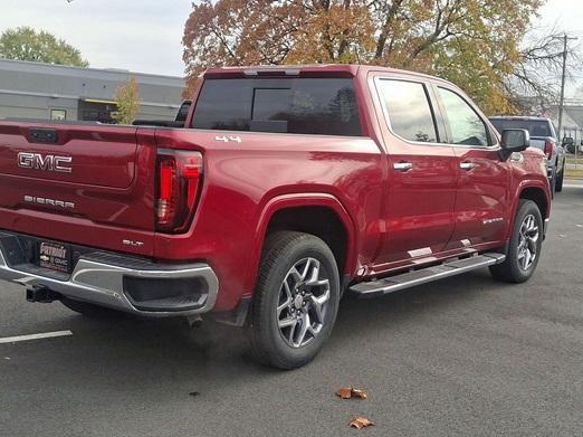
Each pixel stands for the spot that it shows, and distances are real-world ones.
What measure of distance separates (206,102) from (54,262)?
7.48 ft

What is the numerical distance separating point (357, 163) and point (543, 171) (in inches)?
139

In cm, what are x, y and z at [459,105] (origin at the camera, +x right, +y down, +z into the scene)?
(153, -103, 625)

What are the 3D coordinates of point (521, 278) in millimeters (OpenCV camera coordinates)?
(2419, 636, 7268)

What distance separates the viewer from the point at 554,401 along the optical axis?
13.4 ft

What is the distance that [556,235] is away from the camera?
36.9 ft

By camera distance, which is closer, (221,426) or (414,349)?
(221,426)

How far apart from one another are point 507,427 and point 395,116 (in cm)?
251

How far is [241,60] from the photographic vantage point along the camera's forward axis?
24257 millimetres

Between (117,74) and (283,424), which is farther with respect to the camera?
(117,74)

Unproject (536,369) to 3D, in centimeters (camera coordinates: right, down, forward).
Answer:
(164, 101, 463)

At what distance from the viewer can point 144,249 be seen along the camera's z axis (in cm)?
362

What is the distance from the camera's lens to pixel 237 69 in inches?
221

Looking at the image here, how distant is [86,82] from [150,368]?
51666 mm

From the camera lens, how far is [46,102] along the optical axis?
168ft

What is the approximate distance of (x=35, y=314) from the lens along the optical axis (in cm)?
545

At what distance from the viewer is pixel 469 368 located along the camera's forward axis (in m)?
4.59

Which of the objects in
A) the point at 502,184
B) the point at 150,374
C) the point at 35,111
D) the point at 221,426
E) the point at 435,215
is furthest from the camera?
the point at 35,111

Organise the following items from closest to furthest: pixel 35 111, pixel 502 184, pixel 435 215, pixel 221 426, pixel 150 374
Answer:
pixel 221 426
pixel 150 374
pixel 435 215
pixel 502 184
pixel 35 111

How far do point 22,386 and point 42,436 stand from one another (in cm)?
73

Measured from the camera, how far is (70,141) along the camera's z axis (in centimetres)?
386

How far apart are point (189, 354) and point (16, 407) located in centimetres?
126

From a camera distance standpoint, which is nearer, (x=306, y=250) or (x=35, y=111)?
(x=306, y=250)
